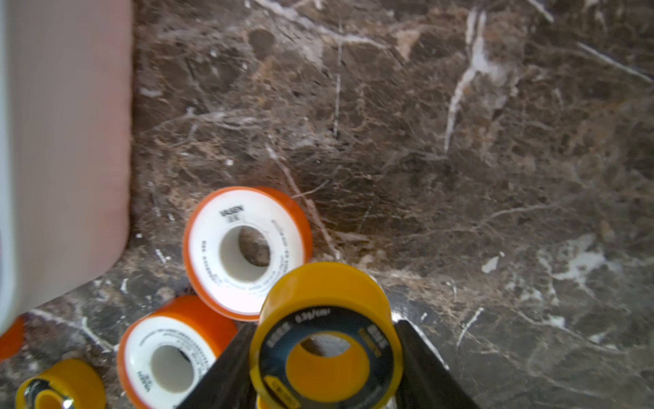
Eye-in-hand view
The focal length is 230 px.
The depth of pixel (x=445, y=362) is 14.5 cm.
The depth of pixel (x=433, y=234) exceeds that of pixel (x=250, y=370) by 5.8 cm.
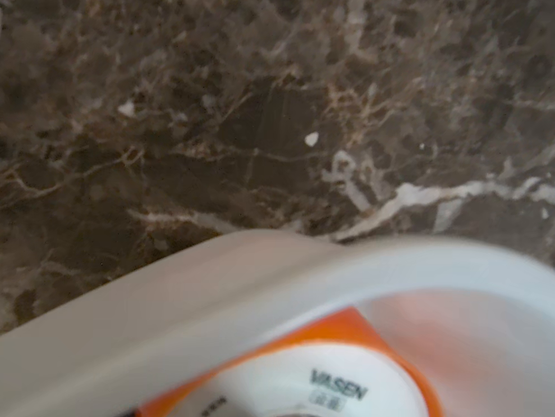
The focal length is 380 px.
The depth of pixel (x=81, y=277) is 9.5 cm.
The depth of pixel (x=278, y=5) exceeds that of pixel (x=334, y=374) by 2.5 cm.
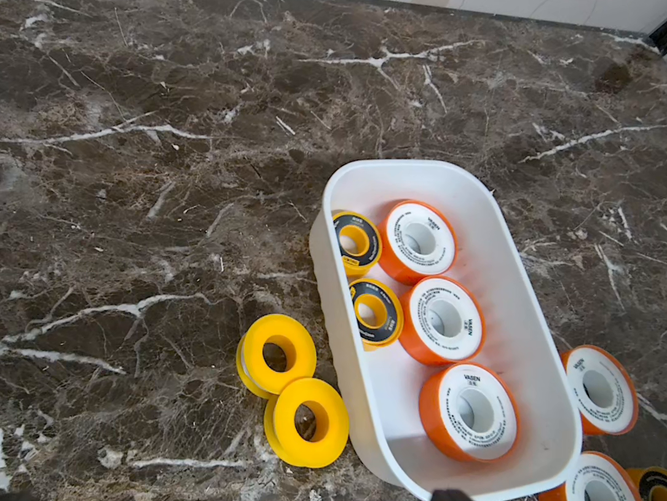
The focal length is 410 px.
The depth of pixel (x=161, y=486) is 25.9 cm.
